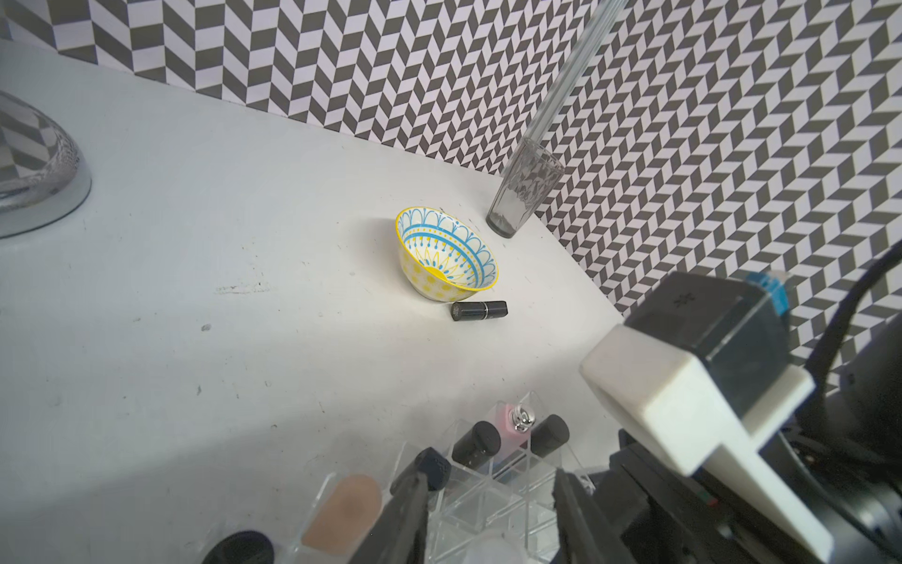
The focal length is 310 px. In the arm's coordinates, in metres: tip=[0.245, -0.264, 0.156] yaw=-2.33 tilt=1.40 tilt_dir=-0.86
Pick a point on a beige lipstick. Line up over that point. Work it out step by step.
Beige lipstick: pixel (343, 507)
Where the gripper would land: below the image
Offset right in the image ≈ -0.027 m
Offset up in the image ≈ 0.008 m
Image right, in the arm's axes = (cos(yaw), sin(yaw)) = (cos(-2.33), sin(-2.33)) = (-0.688, -0.725)
Image up, in the arm's axes = (-sin(yaw), cos(yaw)) = (0.725, -0.688)
Move = offset right × image right + offset up × image up = -0.027 × (-0.688, -0.725) + 0.008 × (0.725, -0.688) = (0.024, 0.014) m
Goal = tip + move = (0.245, -0.264) + (0.024, 0.014) = (0.269, -0.250) m
Length of the move = √(0.024² + 0.014²) = 0.028 m
Already lined up (within 0.02 m)? 0.028 ≥ 0.02, so no
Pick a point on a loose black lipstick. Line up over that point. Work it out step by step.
Loose black lipstick: pixel (478, 311)
Where the gripper would land: below the image
Offset right in the image ≈ 0.068 m
Offset up in the image ≈ 0.237 m
Image right, in the arm's axes = (cos(yaw), sin(yaw)) = (cos(-2.33), sin(-2.33)) = (-0.688, -0.725)
Image up, in the arm's axes = (-sin(yaw), cos(yaw)) = (0.725, -0.688)
Move = offset right × image right + offset up × image up = 0.068 × (-0.688, -0.725) + 0.237 × (0.725, -0.688) = (0.125, -0.212) m
Goal = tip + move = (0.245, -0.264) + (0.125, -0.212) = (0.370, -0.476) m
Length of the move = √(0.125² + (-0.212)²) = 0.246 m
Already lined up (within 0.02 m)? 0.246 ≥ 0.02, so no
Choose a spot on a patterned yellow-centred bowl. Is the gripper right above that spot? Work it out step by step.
Patterned yellow-centred bowl: pixel (447, 257)
Where the gripper would land: below the image
Offset right in the image ≈ 0.019 m
Offset up in the image ≈ 0.301 m
Image right, in the arm's axes = (cos(yaw), sin(yaw)) = (cos(-2.33), sin(-2.33)) = (-0.688, -0.725)
Image up, in the arm's axes = (-sin(yaw), cos(yaw)) = (0.725, -0.688)
Move = offset right × image right + offset up × image up = 0.019 × (-0.688, -0.725) + 0.301 × (0.725, -0.688) = (0.205, -0.221) m
Goal = tip + move = (0.245, -0.264) + (0.205, -0.221) = (0.450, -0.485) m
Length of the move = √(0.205² + (-0.221)²) = 0.301 m
Lined up (within 0.02 m)? 0.301 ≥ 0.02, so no
